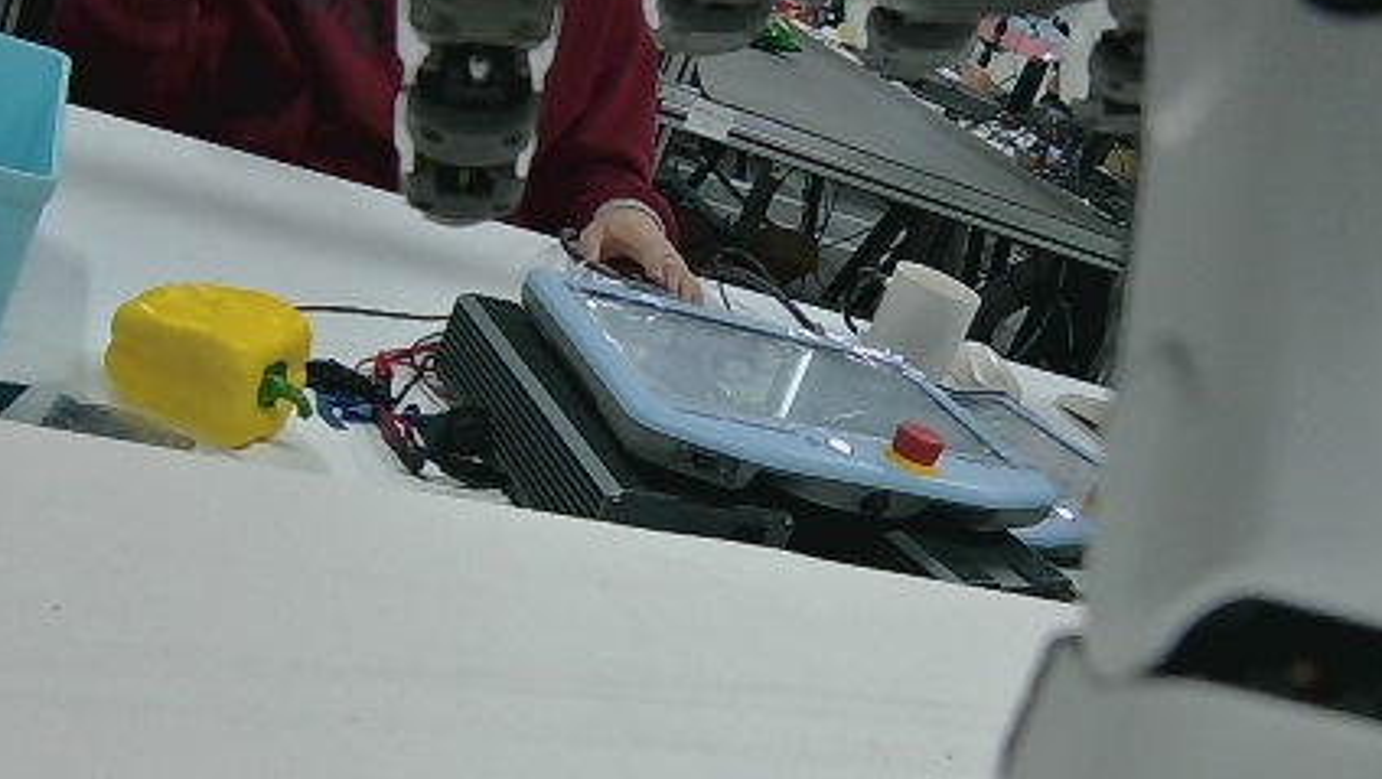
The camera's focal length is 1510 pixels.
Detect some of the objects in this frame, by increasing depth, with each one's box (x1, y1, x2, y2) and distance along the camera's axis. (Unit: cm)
- yellow bell pepper: [104, 284, 310, 447], 73.8 cm
- tablet with red button: [522, 271, 1056, 528], 84.2 cm
- white mug: [864, 261, 978, 381], 137.8 cm

